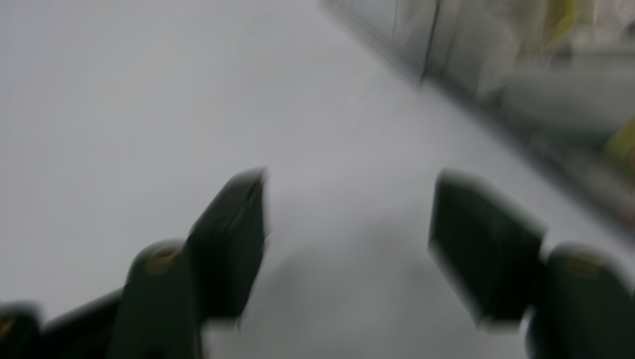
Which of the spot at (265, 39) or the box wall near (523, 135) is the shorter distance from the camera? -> box wall near (523, 135)
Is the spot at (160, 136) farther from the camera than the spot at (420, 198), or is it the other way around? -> spot at (160, 136)
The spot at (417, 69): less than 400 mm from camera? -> Yes.
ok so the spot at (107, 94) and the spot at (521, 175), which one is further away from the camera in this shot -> spot at (107, 94)
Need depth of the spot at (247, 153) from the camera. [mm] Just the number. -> 149
